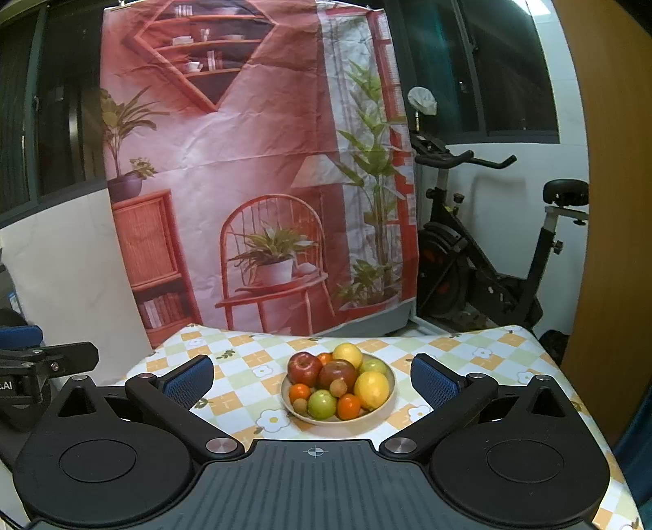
Tell which is farther away: pixel (319, 243) or pixel (282, 113).
Farther: pixel (319, 243)
Okay, how far behind pixel (142, 192) does pixel (237, 247) sit? Round it.
Roughly 8 inches farther from the camera.
Camera distance of pixel (176, 304)? Round it.
It's about 39 inches away.
Pixel (363, 273) closer than 20 inches to the lens? Answer yes or no.
no
Find the depth of pixel (495, 459). Round it.
The depth is 2 inches.
